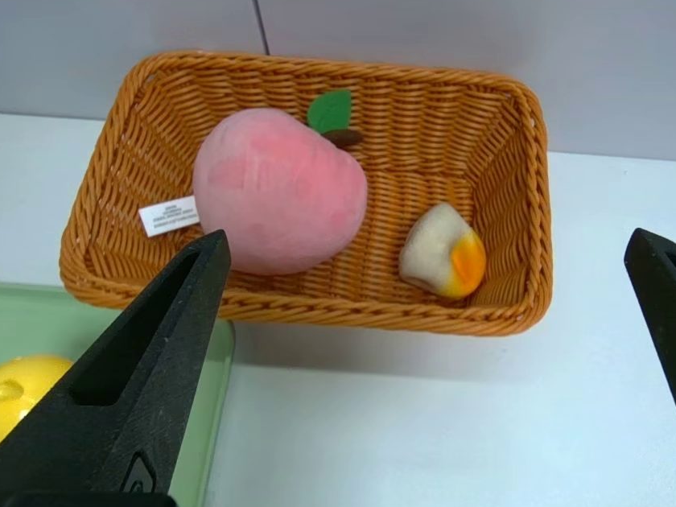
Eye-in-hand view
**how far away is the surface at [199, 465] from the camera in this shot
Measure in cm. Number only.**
35.0

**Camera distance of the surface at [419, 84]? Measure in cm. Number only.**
38.1

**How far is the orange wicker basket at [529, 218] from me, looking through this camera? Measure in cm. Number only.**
32.0

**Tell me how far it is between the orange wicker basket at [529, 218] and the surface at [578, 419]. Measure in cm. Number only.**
14.9

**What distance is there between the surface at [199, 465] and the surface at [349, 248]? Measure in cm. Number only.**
18.5

